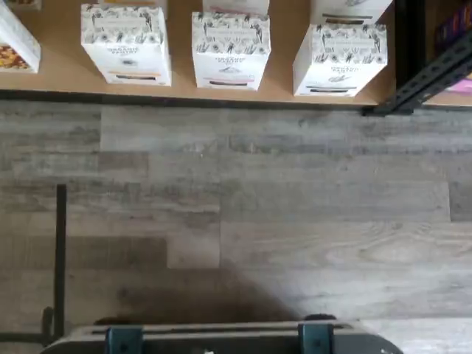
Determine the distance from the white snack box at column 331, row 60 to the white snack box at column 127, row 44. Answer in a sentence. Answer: The 3D distance between the white snack box at column 331, row 60 and the white snack box at column 127, row 44 comes to 31.6cm.
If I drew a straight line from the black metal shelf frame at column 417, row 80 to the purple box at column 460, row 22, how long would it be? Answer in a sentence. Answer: The purple box at column 460, row 22 lies at a distance from the black metal shelf frame at column 417, row 80 of about 12.3cm.
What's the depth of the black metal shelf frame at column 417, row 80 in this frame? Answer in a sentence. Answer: Along the camera's viewing axis, the black metal shelf frame at column 417, row 80 is 75.0cm out.
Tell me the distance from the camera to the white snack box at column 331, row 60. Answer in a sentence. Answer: Measured from the camera, the white snack box at column 331, row 60 is 69.7cm away.
